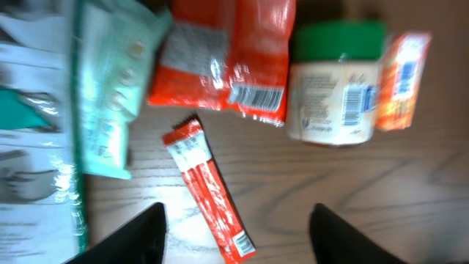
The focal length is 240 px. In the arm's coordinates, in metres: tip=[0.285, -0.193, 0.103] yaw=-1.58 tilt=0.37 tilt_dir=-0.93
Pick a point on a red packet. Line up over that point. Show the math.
Red packet: at (186, 144)
Going straight down, the gripper lands at: (195, 144)
Offset right in the image ≈ -0.007 m
Offset up in the image ≈ 0.000 m
Image right, in the arm's axes = (cos(yaw), sin(yaw)) = (cos(-1.58), sin(-1.58)) = (-0.009, -1.000)
Image up, in the arm's axes = (-sin(yaw), cos(yaw)) = (1.000, -0.009)
Move = offset right × image right + offset up × image up = -0.007 × (-0.009, -1.000) + 0.000 × (1.000, -0.009) = (0.000, 0.007) m
New position = tip + move = (0.285, -0.193) + (0.000, 0.007) = (0.285, -0.186) m
Distance to move = √(0.000² + 0.007²) = 0.007 m
Already lined up (within 0.02 m)? 0.007 < 0.02, so yes
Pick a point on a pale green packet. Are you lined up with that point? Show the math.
Pale green packet: at (124, 30)
Going straight down, the gripper lands at: (195, 144)
Offset right in the image ≈ -0.045 m
Offset up in the image ≈ 0.082 m
Image right, in the arm's axes = (cos(yaw), sin(yaw)) = (cos(-1.58), sin(-1.58)) = (-0.009, -1.000)
Image up, in the arm's axes = (-sin(yaw), cos(yaw)) = (1.000, -0.009)
Move = offset right × image right + offset up × image up = -0.045 × (-0.009, -1.000) + 0.082 × (1.000, -0.009) = (0.082, 0.044) m
New position = tip + move = (0.285, -0.193) + (0.082, 0.044) = (0.367, -0.149) m
Distance to move = √(0.082² + 0.044²) = 0.093 m
Lined up (within 0.02 m)? 0.093 ≥ 0.02, so no
